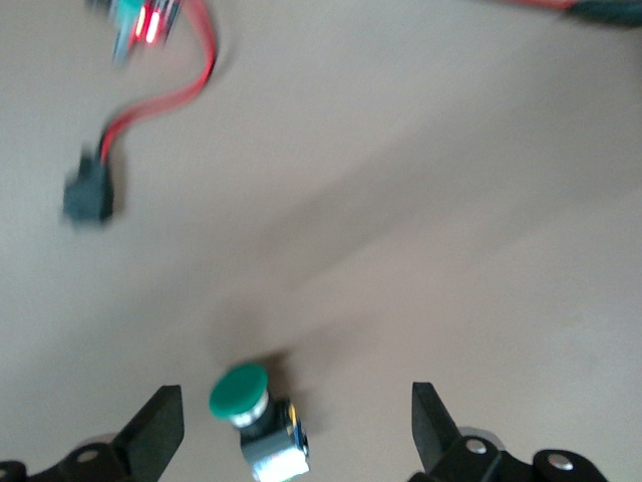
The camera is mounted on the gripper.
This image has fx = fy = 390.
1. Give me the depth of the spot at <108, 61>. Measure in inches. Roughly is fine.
It's about 7 in away.
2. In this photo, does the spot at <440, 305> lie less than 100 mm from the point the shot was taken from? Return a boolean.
false
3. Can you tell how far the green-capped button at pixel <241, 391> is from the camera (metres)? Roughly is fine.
That's 0.23 m.
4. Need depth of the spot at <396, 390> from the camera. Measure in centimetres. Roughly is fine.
The depth is 27 cm.
